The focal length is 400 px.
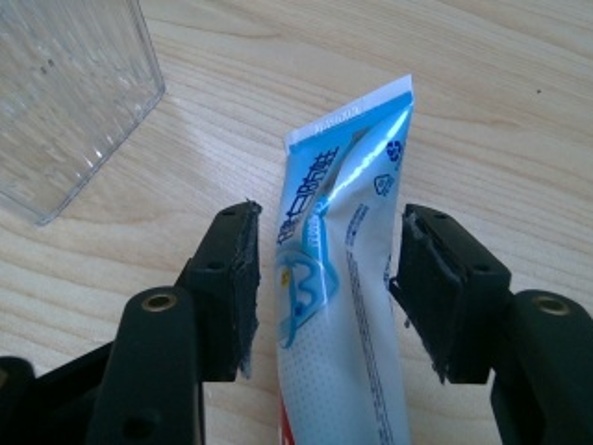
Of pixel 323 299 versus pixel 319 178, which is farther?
pixel 319 178

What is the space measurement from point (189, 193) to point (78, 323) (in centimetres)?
6.1

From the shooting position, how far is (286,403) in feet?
0.344

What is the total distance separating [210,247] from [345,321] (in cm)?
4.4

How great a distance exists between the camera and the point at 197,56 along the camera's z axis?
183 millimetres

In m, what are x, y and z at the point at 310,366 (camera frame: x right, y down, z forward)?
(0.004, 0.036, 0.102)

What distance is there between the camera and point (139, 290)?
0.474 feet

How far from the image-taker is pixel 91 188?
159 millimetres

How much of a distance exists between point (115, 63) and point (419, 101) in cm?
12.3

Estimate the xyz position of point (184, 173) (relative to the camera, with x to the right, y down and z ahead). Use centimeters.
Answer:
(-4.5, -2.0, 16.2)

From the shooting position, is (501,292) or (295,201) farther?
(295,201)

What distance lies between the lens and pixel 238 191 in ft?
0.522

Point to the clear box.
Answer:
(17, 91)

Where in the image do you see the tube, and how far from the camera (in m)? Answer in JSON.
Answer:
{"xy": [341, 241], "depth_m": 0.117}

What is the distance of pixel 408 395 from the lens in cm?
13.4

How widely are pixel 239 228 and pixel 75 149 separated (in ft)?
0.298

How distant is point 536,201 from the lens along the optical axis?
0.161 m

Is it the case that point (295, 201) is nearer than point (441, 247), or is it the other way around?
point (441, 247)

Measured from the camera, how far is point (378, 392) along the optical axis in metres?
0.104
